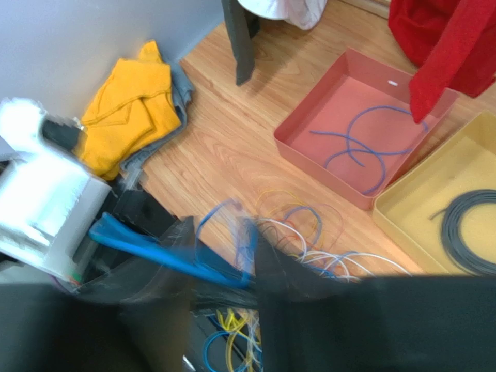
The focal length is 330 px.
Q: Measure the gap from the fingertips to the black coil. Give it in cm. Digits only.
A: 43.0
